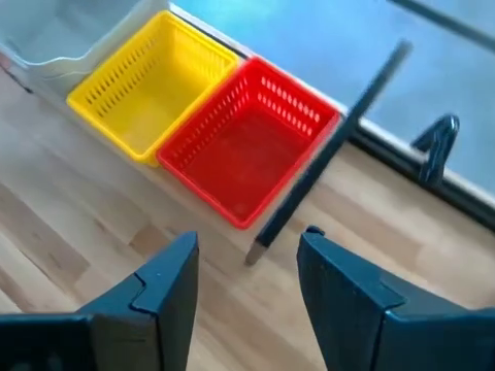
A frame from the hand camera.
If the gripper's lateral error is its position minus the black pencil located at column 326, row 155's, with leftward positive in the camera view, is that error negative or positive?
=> Positive
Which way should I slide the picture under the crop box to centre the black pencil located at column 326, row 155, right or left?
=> Left
